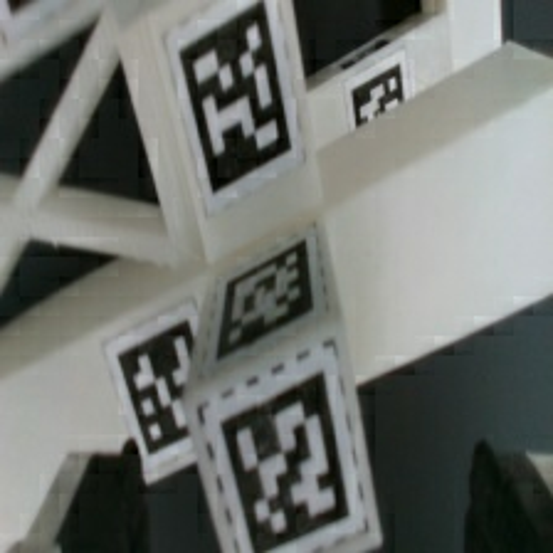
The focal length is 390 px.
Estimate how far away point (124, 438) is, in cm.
11.2
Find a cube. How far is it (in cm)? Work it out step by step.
Pixel: (272, 406)
Endpoints: (187, 418), (352, 385)
Span in pixels = √((352 - 187)² + (418 - 385)²) = 168 px
Physical span ≈ 3.1 cm
Distance = focal length × physical span / span in pixels = 390 × 3.1 / 168 = 7.2 cm
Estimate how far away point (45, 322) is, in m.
0.118
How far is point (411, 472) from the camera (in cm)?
24.4
